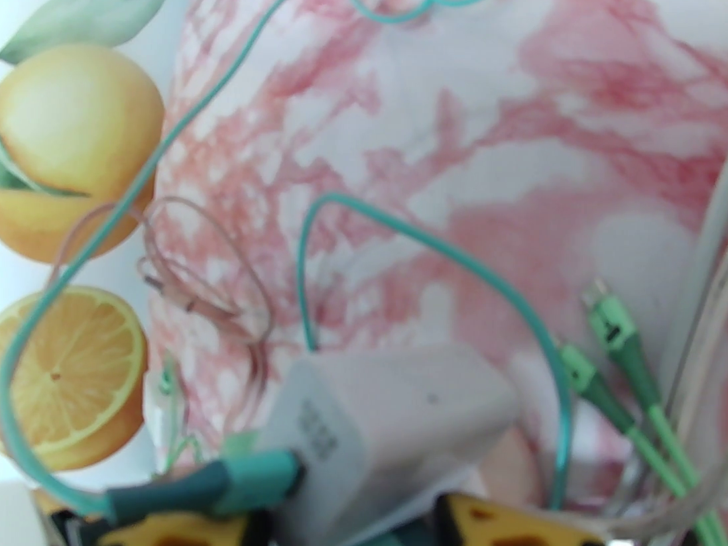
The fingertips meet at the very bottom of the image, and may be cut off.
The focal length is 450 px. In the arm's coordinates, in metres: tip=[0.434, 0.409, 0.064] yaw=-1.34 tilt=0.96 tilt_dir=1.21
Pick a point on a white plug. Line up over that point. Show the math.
White plug: at (393, 411)
Going straight down, the gripper lands at: (363, 521)
Gap right in the image ≈ 0.007 m
Gap up in the image ≈ 0.027 m
Image right, in the arm's axes = (cos(yaw), sin(yaw)) = (cos(-1.34), sin(-1.34)) = (0.229, -0.973)
Image up, in the arm's axes = (-sin(yaw), cos(yaw)) = (0.973, 0.229)
Move = gap right * image right + gap up * image up = 0.007 * (0.229, -0.973) + 0.027 * (0.973, 0.229) = (0.028, -0.001) m
Goal = tip + move = (0.434, 0.409) + (0.028, -0.001) = (0.462, 0.408) m
Length of the move = sqrt(0.028^2 + (-0.001)^2) = 0.028 m
Lined up before moving (within 0.02 m)? 0.028 >= 0.02, so no
